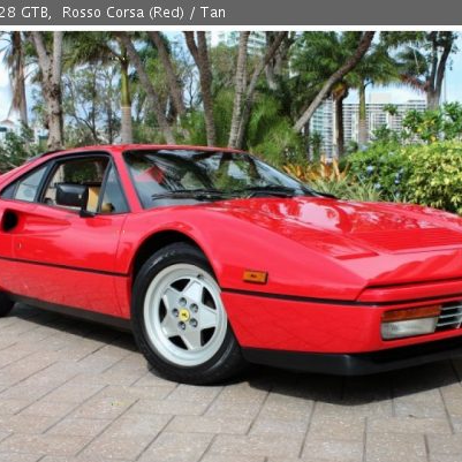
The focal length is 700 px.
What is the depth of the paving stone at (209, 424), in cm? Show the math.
Edge pixels: (169, 423), (249, 426)
Actual size ≈ 35.3 cm
Apparent size = √((249 - 169)² + (426 - 423)²) = 80 px
Distance from the camera = focal length × actual size / apparent size = 700 × 35.3 / 80 = 308.9 cm
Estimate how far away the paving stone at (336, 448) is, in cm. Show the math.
Edge pixels: (304, 448), (362, 451)
Actual size ≈ 22.9 cm
Apparent size = √((362 - 304)² + (451 - 448)²) = 58 px
Distance from the camera = focal length × actual size / apparent size = 700 × 22.9 / 58 = 276.4 cm
